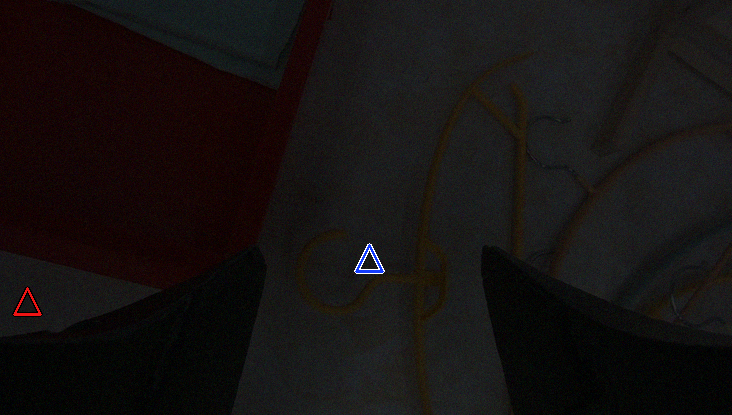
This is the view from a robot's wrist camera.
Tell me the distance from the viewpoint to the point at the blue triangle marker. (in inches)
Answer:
11.4
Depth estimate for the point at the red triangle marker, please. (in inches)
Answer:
9.8
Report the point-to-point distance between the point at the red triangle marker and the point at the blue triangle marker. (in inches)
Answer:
9.3
